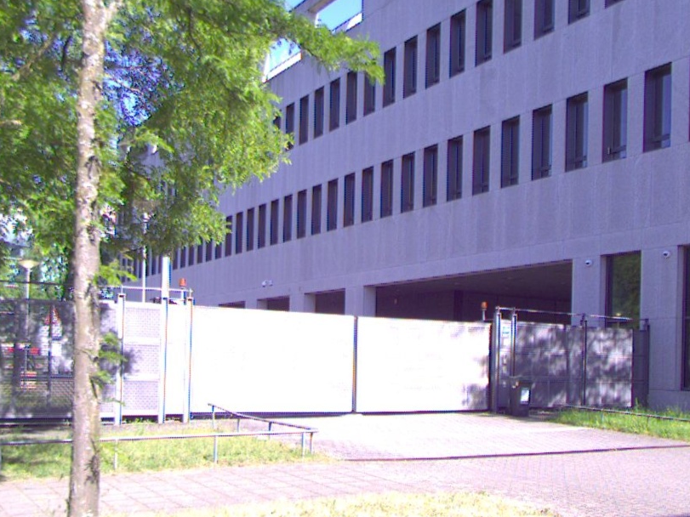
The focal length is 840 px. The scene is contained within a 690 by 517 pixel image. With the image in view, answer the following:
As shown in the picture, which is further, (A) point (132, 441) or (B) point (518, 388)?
(B) point (518, 388)

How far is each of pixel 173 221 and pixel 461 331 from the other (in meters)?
9.97

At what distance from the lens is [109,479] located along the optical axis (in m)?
8.50

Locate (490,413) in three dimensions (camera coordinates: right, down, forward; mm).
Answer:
(3175, 3255, 18094)

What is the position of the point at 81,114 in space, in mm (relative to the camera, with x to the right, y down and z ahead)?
(-1553, -808, 5047)

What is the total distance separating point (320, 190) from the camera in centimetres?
4010

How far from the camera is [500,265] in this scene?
30526mm

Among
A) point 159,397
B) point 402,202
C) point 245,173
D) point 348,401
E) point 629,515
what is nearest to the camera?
point 629,515

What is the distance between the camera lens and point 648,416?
17.0 m

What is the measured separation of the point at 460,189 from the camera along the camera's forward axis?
30963 mm

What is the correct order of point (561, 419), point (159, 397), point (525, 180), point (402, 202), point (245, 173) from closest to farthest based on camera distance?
point (245, 173)
point (159, 397)
point (561, 419)
point (525, 180)
point (402, 202)

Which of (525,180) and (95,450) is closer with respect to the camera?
(95,450)

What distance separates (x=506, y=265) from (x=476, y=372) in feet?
35.7

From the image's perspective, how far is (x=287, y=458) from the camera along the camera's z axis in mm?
10060

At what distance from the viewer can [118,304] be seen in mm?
15677

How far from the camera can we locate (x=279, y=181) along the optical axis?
144ft

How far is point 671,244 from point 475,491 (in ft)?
55.2

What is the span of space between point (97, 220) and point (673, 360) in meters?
20.7

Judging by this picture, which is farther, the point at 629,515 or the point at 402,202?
the point at 402,202

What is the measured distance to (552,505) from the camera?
7523mm

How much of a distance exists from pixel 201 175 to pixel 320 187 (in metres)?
28.8

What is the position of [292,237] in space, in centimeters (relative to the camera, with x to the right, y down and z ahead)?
(-264, -96, 4218)

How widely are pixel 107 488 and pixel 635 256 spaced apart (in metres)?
19.2
